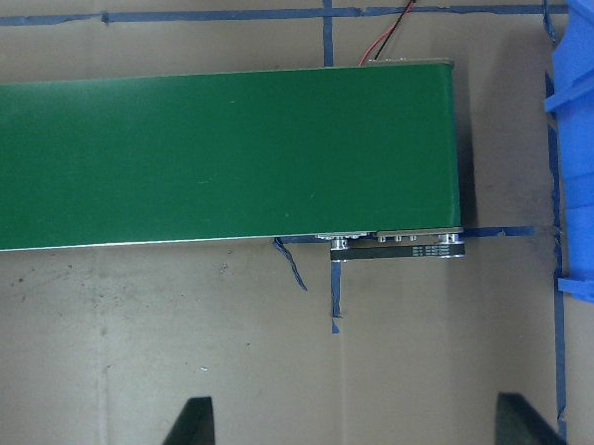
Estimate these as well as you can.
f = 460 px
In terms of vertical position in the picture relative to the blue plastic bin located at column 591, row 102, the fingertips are further down.
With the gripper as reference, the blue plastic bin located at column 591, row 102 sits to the right.
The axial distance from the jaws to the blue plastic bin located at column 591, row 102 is 283 millimeters.
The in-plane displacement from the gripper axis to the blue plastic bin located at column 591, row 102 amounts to 238 millimeters to the right and 153 millimeters up.
